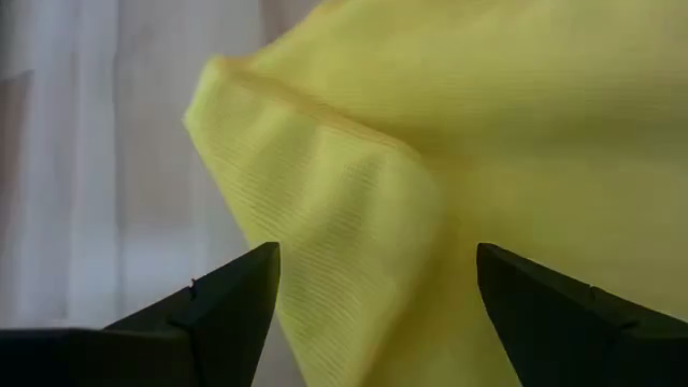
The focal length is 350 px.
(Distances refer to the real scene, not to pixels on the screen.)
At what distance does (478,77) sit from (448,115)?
16 mm

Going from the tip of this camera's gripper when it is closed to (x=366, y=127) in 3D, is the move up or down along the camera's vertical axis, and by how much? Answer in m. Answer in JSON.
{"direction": "up", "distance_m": 0.045}

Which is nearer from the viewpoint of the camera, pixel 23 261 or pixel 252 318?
pixel 252 318

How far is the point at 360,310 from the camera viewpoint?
4.63 inches

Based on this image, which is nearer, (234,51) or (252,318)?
(252,318)

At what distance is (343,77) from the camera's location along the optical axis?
5.51 inches

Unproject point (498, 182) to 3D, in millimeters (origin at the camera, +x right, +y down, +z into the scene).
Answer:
(51, -5, 117)

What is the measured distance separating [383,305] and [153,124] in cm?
15.1

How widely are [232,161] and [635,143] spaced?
139mm

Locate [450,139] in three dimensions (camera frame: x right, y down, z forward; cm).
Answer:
(3.7, -2.0, 12.4)

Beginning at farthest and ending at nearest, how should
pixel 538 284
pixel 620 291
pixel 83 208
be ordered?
pixel 83 208 > pixel 620 291 > pixel 538 284

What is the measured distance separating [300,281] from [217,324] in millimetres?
58

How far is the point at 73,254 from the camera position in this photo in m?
0.19

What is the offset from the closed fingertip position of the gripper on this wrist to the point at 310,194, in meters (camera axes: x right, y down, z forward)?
(-0.024, -0.020, 0.018)

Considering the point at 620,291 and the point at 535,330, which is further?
the point at 620,291

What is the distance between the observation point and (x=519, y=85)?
0.374 feet

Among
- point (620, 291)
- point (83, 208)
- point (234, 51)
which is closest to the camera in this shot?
point (620, 291)

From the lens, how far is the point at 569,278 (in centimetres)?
7.9

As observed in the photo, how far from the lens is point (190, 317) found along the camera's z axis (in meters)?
0.06

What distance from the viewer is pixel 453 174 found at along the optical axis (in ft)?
0.40

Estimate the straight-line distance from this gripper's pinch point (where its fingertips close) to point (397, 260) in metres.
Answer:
0.01

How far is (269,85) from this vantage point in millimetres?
147

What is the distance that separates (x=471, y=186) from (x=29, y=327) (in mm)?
245

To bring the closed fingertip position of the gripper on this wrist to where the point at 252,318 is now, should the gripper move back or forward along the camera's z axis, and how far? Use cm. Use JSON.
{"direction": "back", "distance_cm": 2.6}

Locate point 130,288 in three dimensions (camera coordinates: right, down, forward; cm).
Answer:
(-10.7, 4.5, 17.0)

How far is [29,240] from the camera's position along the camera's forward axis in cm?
20.5

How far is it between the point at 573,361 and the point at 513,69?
90mm
